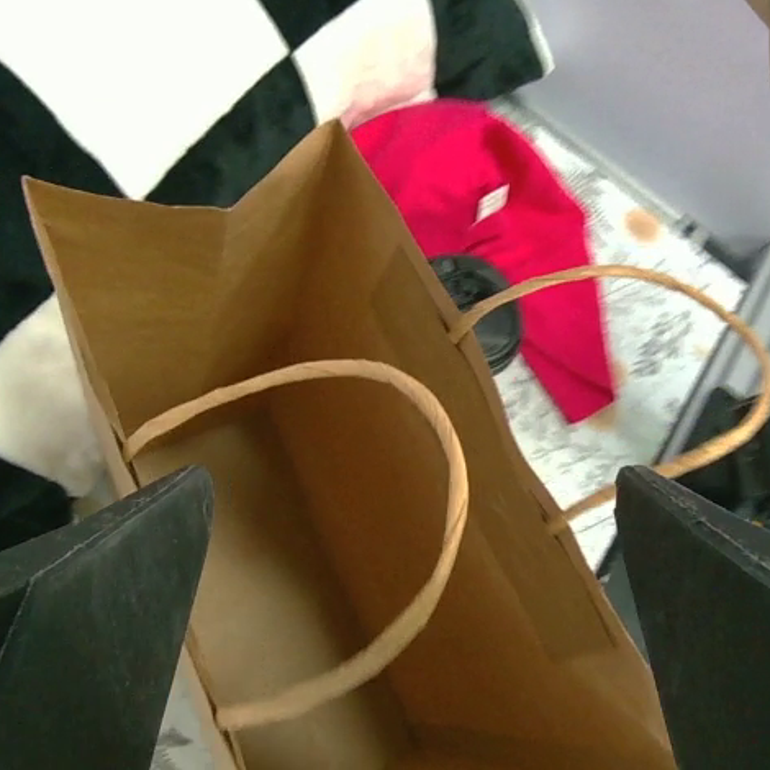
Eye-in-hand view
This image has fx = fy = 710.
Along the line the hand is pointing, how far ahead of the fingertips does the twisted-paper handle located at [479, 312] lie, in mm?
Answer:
86 mm.
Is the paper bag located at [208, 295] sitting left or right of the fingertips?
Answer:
Left.
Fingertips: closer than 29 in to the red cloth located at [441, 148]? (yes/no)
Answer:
Yes.
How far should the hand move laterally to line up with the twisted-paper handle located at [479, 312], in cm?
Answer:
Right 1.9 cm.
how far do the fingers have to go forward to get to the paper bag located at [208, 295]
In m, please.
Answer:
0.127 m.
